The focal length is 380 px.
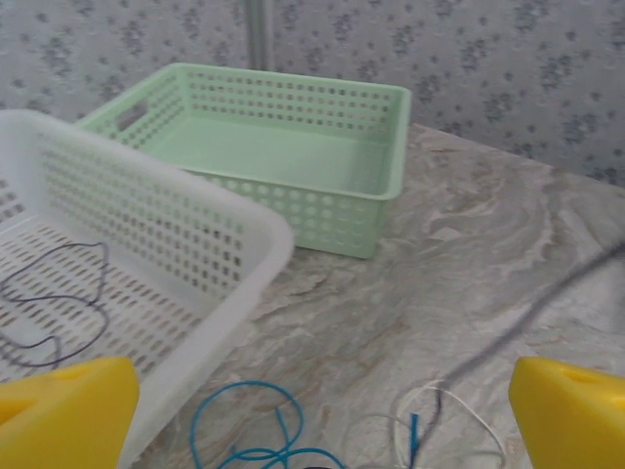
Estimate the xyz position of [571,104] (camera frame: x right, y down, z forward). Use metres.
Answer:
(0.357, -0.184, 0.531)

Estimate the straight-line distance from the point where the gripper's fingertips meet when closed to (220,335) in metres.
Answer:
0.11

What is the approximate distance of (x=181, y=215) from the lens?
0.962 feet

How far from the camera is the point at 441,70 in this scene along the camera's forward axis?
608 millimetres

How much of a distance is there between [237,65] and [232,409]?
694 millimetres

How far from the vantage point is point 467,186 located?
476 mm

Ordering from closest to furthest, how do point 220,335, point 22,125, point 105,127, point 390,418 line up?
1. point 220,335
2. point 390,418
3. point 22,125
4. point 105,127

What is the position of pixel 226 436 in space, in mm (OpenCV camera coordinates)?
(-60, 132, 250)

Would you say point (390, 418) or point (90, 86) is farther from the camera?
point (90, 86)

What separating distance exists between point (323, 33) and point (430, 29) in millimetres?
200

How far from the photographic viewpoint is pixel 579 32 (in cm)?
48.6

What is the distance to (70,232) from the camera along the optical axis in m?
0.38

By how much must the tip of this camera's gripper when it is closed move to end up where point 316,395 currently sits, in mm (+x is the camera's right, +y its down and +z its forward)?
(-2, 79, 179)

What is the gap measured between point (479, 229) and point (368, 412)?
0.24 meters

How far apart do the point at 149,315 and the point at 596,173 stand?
618 millimetres

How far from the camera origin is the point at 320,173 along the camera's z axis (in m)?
0.48

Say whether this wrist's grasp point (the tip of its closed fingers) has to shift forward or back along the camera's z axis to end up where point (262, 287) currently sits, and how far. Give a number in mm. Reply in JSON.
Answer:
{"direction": "forward", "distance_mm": 118}

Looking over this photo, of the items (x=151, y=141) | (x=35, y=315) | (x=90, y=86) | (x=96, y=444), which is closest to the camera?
(x=96, y=444)

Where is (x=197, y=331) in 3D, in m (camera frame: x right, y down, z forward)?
(-0.059, 0.048, 0.188)

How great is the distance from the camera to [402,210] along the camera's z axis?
43.6cm

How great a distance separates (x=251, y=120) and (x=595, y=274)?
0.47 meters

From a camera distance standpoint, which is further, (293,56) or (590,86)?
(293,56)

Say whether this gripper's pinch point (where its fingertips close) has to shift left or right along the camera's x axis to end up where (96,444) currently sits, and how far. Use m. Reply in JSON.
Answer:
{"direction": "left", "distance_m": 0.047}

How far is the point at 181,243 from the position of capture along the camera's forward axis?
1.007ft

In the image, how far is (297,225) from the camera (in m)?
0.36
